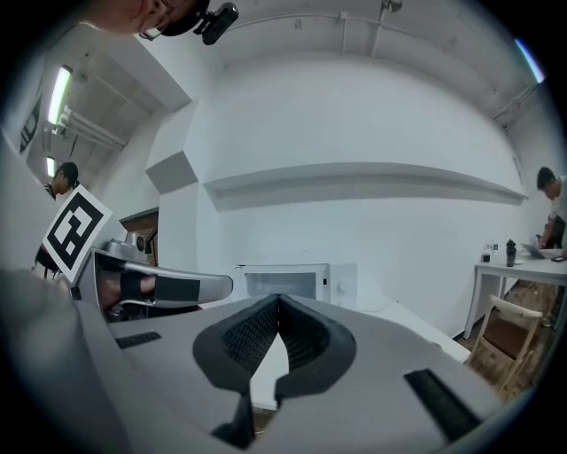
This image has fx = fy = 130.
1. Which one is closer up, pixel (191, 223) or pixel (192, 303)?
pixel (192, 303)
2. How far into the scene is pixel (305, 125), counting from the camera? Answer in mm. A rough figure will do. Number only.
666
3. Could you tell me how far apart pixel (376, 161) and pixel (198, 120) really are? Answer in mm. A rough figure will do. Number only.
1108
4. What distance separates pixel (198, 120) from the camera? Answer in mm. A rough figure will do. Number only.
656
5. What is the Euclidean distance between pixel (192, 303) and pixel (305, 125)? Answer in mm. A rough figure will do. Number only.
896
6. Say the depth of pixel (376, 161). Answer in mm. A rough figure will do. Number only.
582
